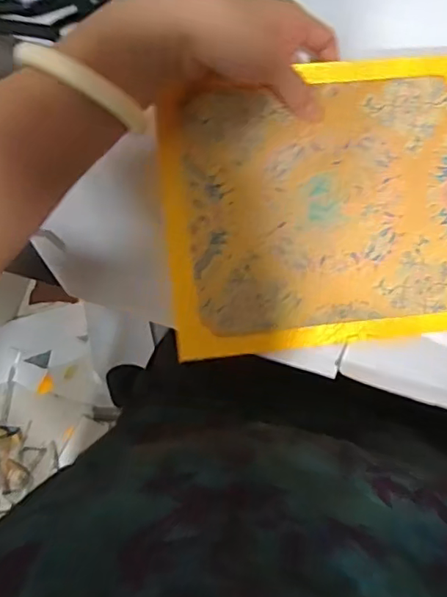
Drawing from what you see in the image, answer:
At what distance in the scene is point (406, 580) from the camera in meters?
0.216

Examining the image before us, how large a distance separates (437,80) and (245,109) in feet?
0.466

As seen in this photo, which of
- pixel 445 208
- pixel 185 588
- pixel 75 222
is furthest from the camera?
pixel 75 222

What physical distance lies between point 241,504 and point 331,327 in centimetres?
16.5

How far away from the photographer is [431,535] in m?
0.232

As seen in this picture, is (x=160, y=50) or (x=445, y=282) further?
(x=445, y=282)

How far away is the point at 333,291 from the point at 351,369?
61mm

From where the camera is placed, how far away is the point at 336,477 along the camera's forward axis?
26.1 cm

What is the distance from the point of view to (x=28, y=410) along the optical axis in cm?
112.5

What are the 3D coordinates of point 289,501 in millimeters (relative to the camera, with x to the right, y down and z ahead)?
(33, 95, 246)

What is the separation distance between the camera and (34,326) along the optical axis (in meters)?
1.122

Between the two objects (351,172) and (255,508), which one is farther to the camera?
(351,172)

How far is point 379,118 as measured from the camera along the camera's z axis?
0.357m

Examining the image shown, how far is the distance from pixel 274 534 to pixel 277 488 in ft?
0.079

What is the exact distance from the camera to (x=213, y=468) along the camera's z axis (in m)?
0.254

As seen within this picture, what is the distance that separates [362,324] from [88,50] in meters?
0.247

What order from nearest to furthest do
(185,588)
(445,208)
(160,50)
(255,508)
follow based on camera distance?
(185,588)
(255,508)
(160,50)
(445,208)

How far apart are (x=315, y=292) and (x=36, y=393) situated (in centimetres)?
88.9

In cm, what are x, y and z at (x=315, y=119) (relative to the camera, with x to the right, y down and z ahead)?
(6.8, -13.0, 36.2)

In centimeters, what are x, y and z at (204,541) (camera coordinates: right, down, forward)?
(-0.6, 10.0, 22.4)

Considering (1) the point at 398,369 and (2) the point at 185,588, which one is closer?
(2) the point at 185,588

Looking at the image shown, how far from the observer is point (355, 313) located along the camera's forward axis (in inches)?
14.50

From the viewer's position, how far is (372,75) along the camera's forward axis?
35.6 centimetres
